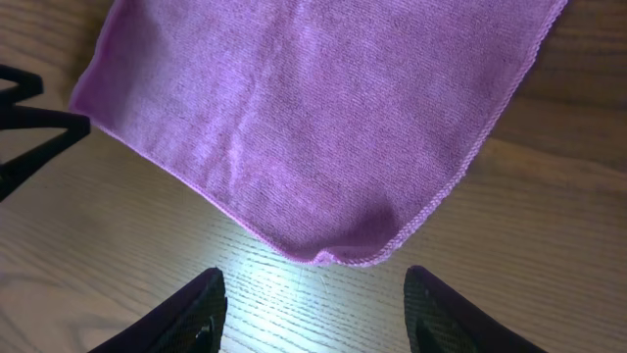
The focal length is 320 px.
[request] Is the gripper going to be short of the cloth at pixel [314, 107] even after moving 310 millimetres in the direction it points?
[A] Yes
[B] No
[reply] [B] No
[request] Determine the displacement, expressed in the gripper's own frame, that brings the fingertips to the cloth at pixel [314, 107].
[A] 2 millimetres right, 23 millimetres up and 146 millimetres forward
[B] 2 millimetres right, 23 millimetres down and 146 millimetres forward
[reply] [A] 2 millimetres right, 23 millimetres up and 146 millimetres forward
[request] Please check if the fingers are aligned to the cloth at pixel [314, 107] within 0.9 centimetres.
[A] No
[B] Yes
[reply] [A] No
